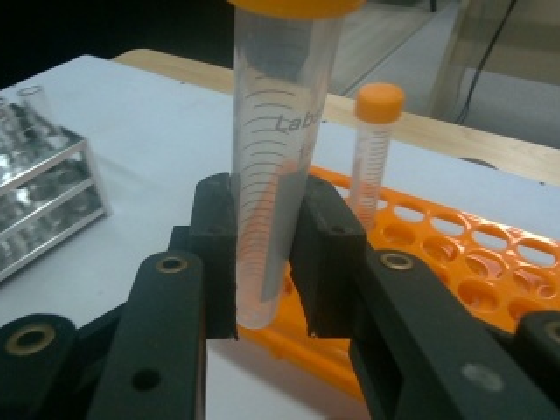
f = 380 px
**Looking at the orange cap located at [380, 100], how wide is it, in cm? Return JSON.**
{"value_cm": 2}

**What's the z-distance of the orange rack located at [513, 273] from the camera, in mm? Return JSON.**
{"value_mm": 197}

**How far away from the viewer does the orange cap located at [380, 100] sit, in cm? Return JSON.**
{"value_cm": 17}

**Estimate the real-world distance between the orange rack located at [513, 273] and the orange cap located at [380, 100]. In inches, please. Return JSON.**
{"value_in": 5}

